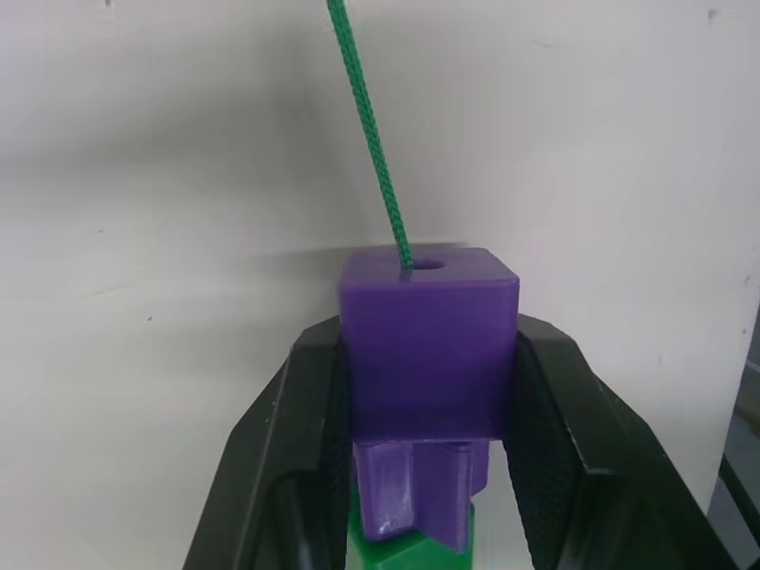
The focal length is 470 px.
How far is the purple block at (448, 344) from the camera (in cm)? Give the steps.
Actual span ~ 2.8 cm
Edge pixels: (344, 346), (514, 343)
Span in pixels = sqrt((514 - 344)**2 + (346 - 343)**2) = 170 px
Distance = focal length * actual span / span in pixels = 470 * 2.8 / 170 = 7.7 cm
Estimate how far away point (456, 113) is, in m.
0.095
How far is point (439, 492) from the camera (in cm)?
9.7
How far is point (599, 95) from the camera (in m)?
0.096
